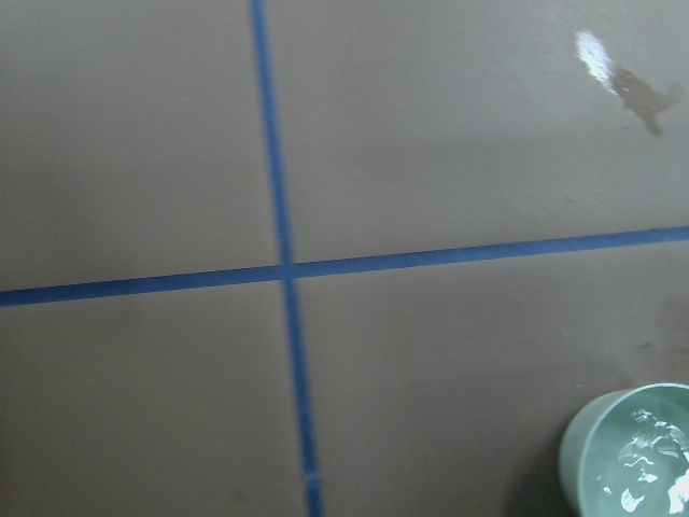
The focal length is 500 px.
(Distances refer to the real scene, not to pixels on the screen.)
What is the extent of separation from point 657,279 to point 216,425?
12.50 inches

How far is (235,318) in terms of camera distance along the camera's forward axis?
325mm

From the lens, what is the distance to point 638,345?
1.139 ft

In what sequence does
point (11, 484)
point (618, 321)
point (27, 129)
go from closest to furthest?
1. point (11, 484)
2. point (27, 129)
3. point (618, 321)

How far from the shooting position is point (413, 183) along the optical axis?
0.345 metres

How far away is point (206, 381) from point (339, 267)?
0.370 ft

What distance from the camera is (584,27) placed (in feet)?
1.213

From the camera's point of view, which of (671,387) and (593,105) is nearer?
(671,387)

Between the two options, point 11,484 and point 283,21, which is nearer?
point 11,484

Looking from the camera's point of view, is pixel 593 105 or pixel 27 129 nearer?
pixel 27 129

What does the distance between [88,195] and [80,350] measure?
99 mm

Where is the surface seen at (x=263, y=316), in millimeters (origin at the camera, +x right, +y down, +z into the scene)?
(-53, 36, 326)

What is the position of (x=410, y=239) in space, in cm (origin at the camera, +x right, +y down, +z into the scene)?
(4.5, -1.5, 34.1)

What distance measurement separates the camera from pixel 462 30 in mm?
360

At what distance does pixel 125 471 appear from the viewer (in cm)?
30.9

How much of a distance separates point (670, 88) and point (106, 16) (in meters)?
0.407

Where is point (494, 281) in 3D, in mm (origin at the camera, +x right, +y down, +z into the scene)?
(102, 14, 343)

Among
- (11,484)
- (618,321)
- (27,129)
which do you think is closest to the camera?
(11,484)

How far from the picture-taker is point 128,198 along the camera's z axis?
0.327 metres

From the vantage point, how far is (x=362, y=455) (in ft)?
1.059

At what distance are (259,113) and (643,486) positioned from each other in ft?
1.175

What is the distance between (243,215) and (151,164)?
69mm

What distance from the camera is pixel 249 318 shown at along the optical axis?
1.067 feet
